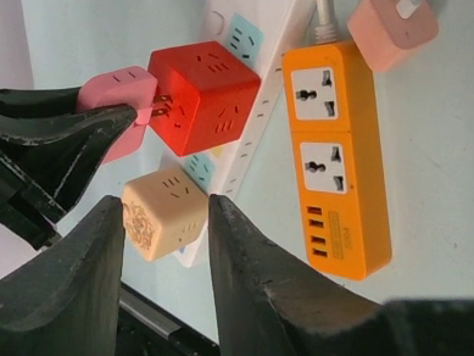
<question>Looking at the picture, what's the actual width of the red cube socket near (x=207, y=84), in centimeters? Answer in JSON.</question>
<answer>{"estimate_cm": 6.9}</answer>
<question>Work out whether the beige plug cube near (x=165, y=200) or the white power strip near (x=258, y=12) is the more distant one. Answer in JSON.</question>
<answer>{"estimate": "beige plug cube"}</answer>
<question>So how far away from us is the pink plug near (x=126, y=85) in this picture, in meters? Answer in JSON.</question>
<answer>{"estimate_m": 0.327}</answer>
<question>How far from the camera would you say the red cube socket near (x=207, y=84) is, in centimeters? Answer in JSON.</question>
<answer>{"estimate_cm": 35.6}</answer>
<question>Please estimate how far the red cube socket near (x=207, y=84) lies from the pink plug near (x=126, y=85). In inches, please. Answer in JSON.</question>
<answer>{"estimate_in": 2.4}</answer>
